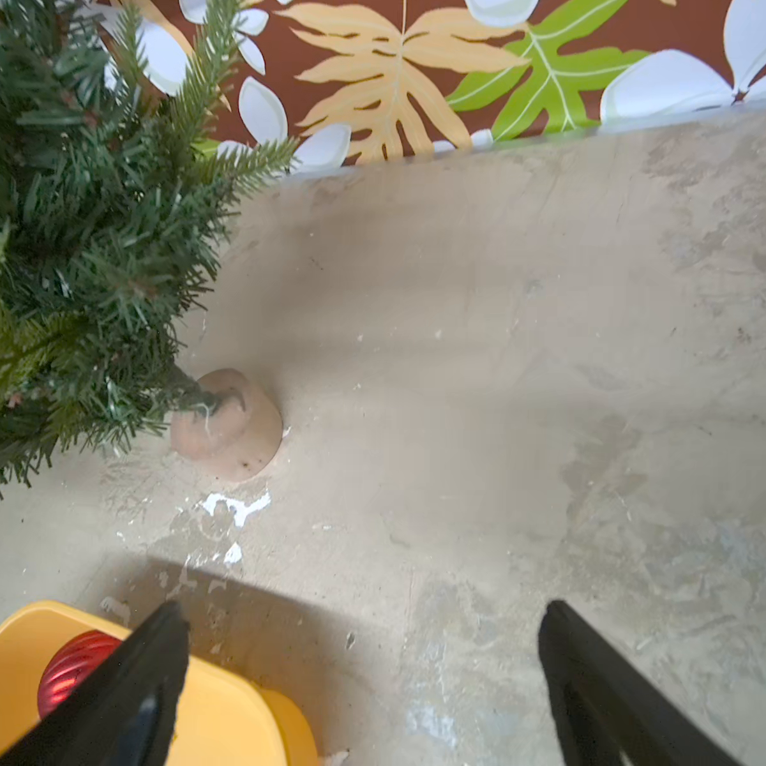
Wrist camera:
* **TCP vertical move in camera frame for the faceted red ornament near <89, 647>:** down
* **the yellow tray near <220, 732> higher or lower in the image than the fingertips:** lower
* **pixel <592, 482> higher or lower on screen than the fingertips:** higher
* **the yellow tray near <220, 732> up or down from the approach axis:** down
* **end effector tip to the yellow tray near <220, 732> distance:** 25.1 cm
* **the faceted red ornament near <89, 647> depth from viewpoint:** 28.1 cm
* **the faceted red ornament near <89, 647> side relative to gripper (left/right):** left
